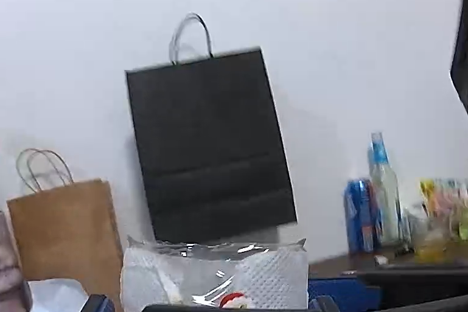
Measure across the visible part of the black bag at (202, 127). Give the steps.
True size ≈ 24.6 cm
Endpoints: (136, 140), (275, 113)
Apparent size = √((275 − 136)² + (140 − 113)²) = 142 px
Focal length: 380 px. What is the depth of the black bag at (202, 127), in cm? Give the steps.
Depth = focal length × true size ÷ apparent size = 380 × 24.6 ÷ 142 = 65.8 cm
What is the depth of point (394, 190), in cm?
79.6
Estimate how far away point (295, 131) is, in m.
0.793
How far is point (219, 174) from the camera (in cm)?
64.1
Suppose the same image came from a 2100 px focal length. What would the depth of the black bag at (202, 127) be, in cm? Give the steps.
Depth = focal length × true size ÷ apparent size = 2100 × 24.6 ÷ 142 = 363.8 cm
